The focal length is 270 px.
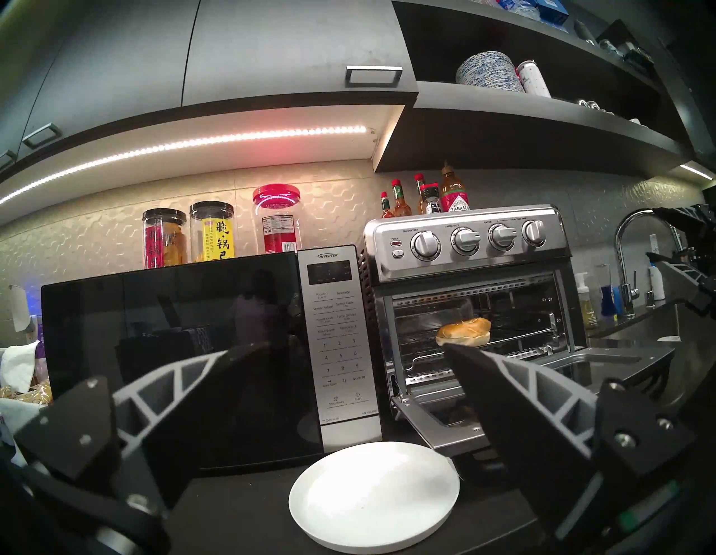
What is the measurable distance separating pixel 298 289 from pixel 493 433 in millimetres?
329

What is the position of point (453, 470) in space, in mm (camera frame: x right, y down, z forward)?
(108, 217, 276)

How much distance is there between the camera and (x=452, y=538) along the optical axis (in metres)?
0.193

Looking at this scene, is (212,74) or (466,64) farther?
(466,64)

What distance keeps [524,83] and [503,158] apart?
0.238 metres

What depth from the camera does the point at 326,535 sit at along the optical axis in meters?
0.215

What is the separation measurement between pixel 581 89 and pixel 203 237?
1553 millimetres

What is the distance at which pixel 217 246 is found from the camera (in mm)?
554

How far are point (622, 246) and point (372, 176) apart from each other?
1.045m

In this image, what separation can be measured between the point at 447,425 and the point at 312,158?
0.763 meters

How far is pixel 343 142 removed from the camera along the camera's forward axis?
28.67 inches

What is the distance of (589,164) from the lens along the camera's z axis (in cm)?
90.1

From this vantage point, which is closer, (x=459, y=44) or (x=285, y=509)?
(x=285, y=509)

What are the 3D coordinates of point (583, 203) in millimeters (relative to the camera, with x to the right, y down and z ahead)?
(890, -284, 947)

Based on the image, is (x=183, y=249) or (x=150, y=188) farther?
(x=150, y=188)

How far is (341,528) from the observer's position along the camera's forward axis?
228mm

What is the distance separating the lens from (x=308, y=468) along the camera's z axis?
1.040ft

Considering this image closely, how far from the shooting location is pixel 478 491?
24.8 centimetres

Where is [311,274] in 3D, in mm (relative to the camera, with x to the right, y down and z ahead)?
(-63, -3, 387)

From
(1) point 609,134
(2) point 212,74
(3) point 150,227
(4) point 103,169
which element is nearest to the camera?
(2) point 212,74

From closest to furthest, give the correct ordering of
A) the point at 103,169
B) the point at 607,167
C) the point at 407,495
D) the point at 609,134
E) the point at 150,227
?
the point at 407,495 → the point at 150,227 → the point at 103,169 → the point at 609,134 → the point at 607,167

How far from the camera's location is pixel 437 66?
33.99 inches

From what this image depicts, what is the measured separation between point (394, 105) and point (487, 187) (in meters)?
0.493
